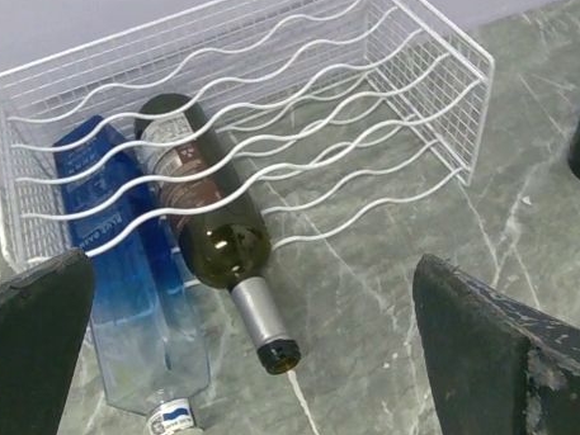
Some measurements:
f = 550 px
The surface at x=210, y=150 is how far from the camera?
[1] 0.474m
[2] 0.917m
1
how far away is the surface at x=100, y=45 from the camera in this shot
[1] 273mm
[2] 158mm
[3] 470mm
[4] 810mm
3
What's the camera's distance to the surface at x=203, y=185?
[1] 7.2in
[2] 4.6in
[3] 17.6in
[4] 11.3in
3
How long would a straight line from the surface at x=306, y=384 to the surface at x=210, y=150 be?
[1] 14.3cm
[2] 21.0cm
2
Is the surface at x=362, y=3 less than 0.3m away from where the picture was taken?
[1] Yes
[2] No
2
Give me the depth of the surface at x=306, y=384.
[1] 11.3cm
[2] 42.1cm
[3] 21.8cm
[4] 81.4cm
2
